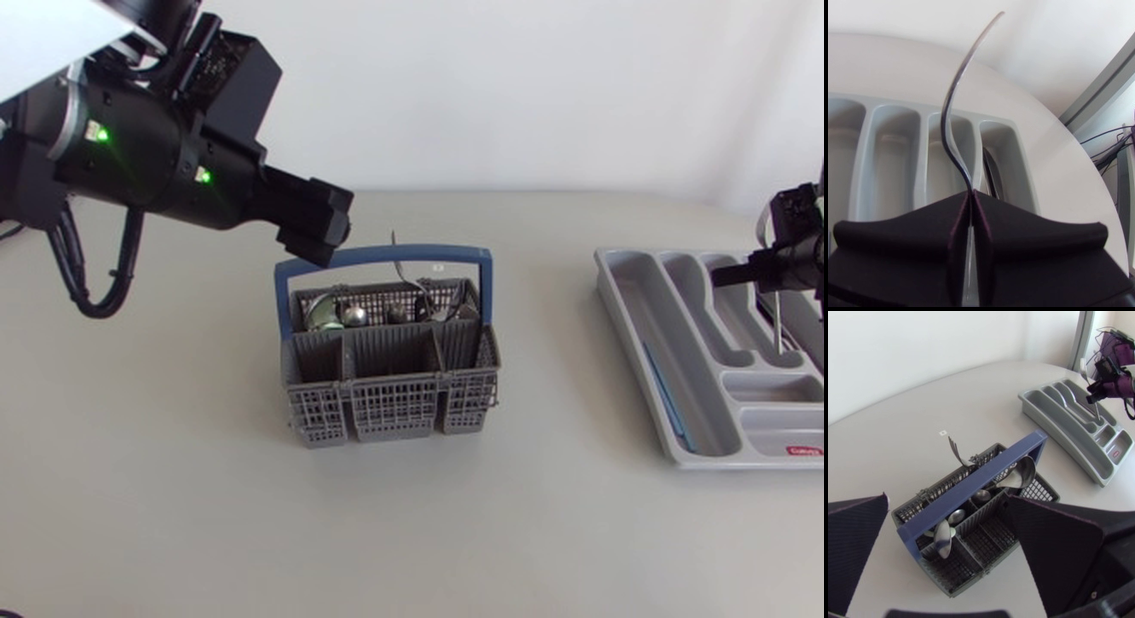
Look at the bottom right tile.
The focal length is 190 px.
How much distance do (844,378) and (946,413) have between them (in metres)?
0.357

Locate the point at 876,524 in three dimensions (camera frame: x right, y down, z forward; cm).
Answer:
(-5.1, 3.1, 8.3)

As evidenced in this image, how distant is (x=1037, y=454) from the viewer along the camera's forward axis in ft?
0.884

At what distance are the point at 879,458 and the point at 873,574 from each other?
29.2 cm

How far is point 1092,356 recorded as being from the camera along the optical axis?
1.138 metres

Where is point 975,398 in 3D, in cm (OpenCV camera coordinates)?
(-1.7, -21.6, 61.1)

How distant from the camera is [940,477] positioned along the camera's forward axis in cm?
43.2

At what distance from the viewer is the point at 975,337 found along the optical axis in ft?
2.126

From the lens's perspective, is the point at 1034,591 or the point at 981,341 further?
the point at 981,341

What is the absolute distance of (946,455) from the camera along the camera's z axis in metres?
0.470

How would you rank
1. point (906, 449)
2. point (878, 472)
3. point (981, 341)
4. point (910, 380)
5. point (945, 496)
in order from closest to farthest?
1. point (945, 496)
2. point (878, 472)
3. point (906, 449)
4. point (910, 380)
5. point (981, 341)

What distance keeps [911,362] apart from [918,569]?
626 mm

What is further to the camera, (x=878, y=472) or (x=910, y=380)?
(x=910, y=380)

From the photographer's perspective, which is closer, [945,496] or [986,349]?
[945,496]

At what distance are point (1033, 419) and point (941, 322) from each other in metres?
0.451

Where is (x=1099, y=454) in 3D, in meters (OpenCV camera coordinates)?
(0.334, -0.020, 0.470)

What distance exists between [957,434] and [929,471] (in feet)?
0.438

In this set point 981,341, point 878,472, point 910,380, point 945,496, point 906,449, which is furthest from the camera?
point 981,341

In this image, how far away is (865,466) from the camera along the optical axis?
1.409ft

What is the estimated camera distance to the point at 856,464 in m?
0.429

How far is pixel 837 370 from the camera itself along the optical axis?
1.356 feet

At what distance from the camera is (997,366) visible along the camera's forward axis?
768 mm

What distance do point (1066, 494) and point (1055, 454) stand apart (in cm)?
11.8
